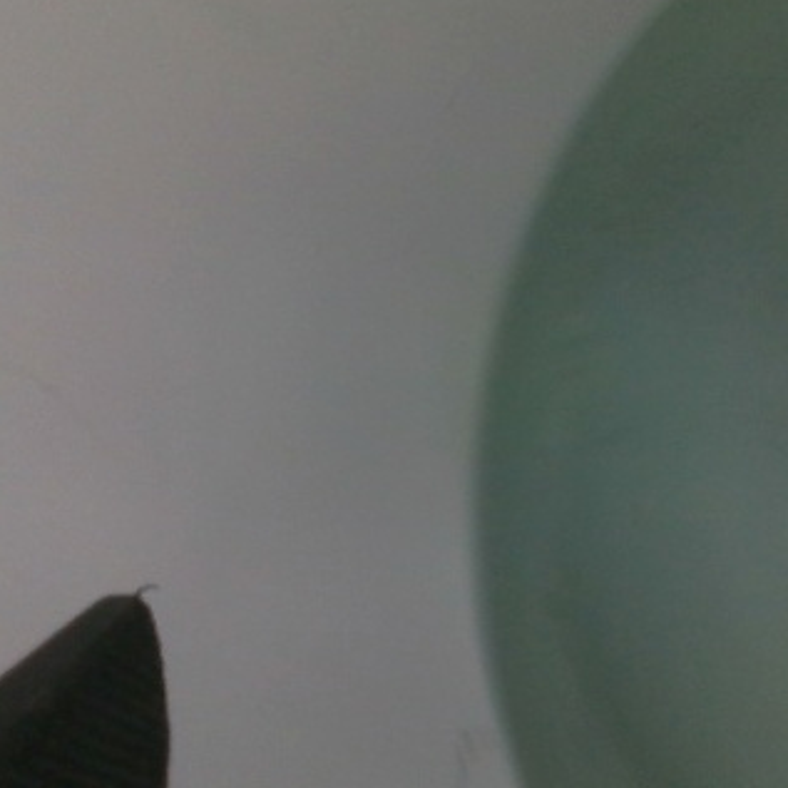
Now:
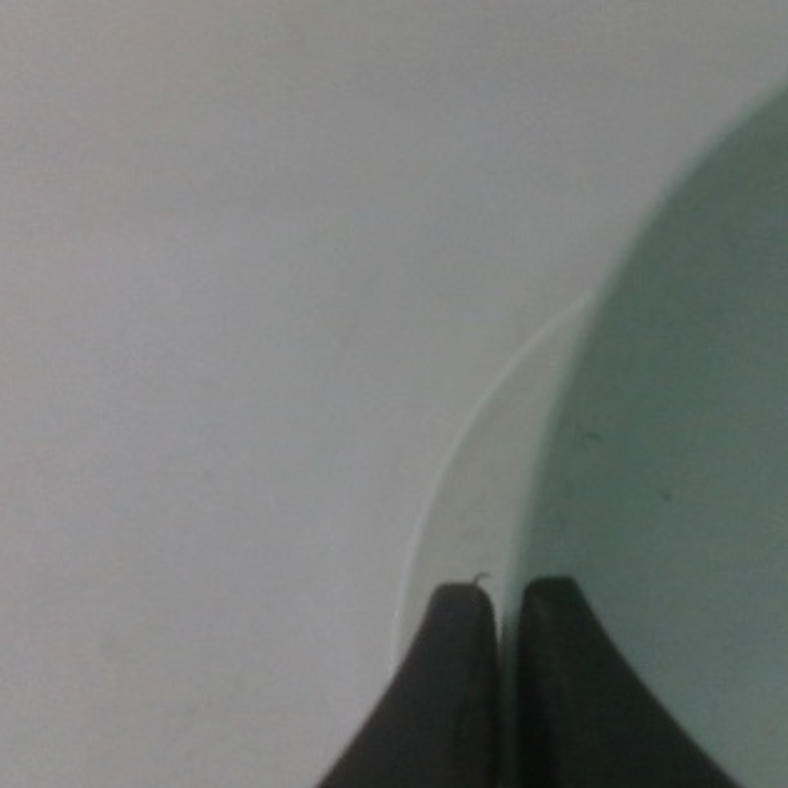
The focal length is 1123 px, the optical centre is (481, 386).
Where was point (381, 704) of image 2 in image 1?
on the gripper
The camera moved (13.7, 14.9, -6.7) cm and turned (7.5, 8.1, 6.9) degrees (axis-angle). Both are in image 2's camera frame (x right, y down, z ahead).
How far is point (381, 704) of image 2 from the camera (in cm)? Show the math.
Same point in image 1: it moves with the camera, so can't triangulate
Depth by eye ≈ 9.1 cm
